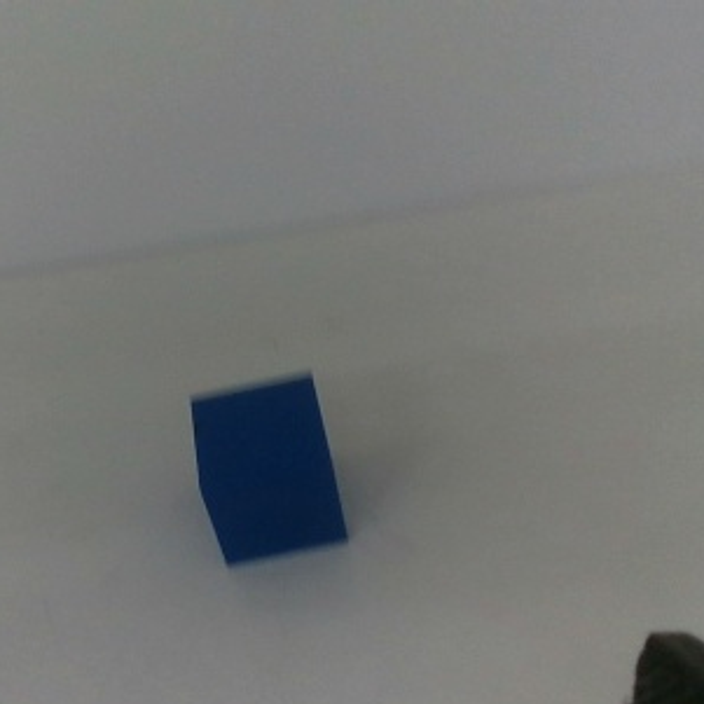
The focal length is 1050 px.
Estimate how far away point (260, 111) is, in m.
0.54
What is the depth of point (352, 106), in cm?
53.9
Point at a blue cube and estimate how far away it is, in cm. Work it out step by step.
Pixel: (267, 471)
Edge pixels: (247, 387), (283, 552)
Apparent span = √((283 − 247)² + (552 − 387)²) = 169 px
Actual span ≈ 6.6 cm
Depth = focal length × actual span / apparent span = 1050 × 6.6 / 169 = 41.0 cm
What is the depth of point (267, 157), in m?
0.56
